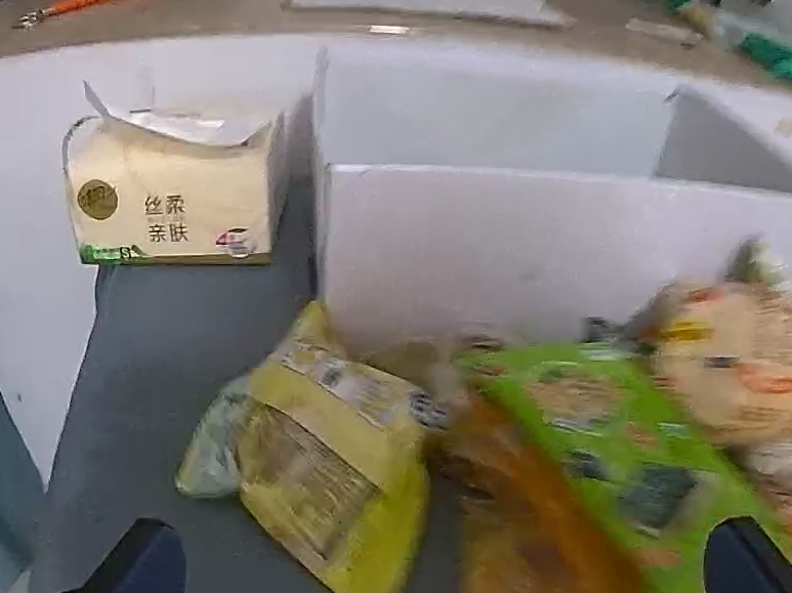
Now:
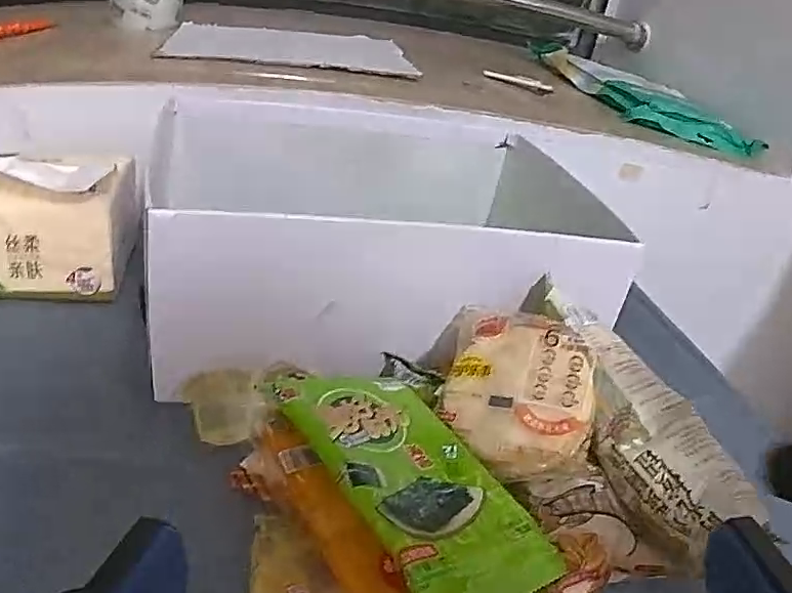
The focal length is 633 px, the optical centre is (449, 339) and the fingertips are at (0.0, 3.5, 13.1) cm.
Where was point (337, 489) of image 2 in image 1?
[559, 475]
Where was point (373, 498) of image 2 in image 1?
[600, 489]
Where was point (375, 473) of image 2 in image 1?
[598, 462]
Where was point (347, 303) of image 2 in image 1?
[548, 267]
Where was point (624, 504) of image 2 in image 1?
out of view
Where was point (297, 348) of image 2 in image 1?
[490, 316]
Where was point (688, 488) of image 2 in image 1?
out of view
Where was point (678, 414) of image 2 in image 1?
out of view
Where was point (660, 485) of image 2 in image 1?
out of view
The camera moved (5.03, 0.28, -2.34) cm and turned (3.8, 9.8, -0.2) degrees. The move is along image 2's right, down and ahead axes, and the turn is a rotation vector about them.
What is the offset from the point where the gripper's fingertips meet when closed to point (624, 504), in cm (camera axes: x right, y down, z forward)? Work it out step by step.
In image 1: out of view, so can't triangulate
Depth: about 28.6 cm
Right of the camera: about 8.3 cm
Down from the camera: about 7.9 cm
From the fingertips = (right, down, depth) - fingertips = (8.3, 7.9, 28.6) - (0.0, 3.5, 13.1) = (8.3, 4.4, 15.5) cm
Between the fingers? no
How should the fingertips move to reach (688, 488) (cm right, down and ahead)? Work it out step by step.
In image 1: out of view, so can't triangulate
Depth: about 26.0 cm
Right of the camera: about 10.5 cm
Down from the camera: about 6.6 cm
From the fingertips = (right, down, depth) - fingertips = (10.5, 6.6, 26.0) - (0.0, 3.5, 13.1) = (10.5, 3.1, 12.9) cm
Between the fingers? no
